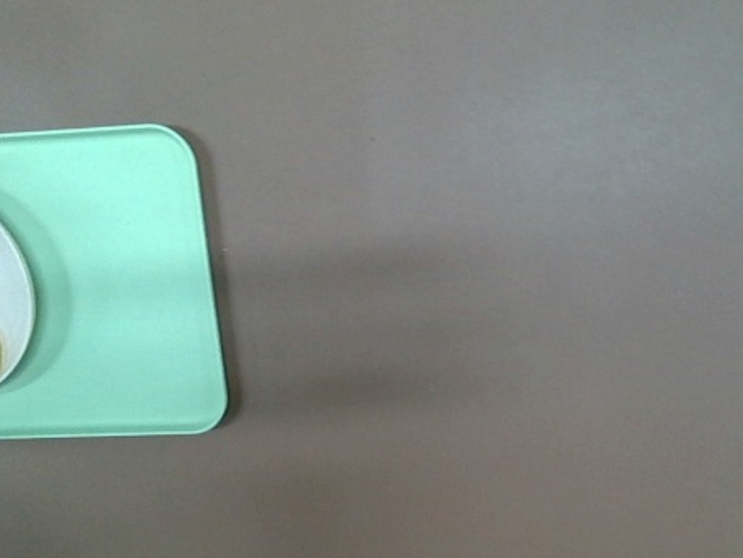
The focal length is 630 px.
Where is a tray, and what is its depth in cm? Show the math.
Pixel: (101, 212)
Edges: (63, 130), (71, 435)
Span in the image = sqrt((71 - 63)^2 + (435 - 130)^2) = 305 px
Physical span ≈ 27.1 cm
Distance = focal length * physical span / span in the image = 630 * 27.1 / 305 = 56.0 cm
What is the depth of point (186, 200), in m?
0.524
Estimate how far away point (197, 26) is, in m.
0.492
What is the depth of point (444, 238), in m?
0.521
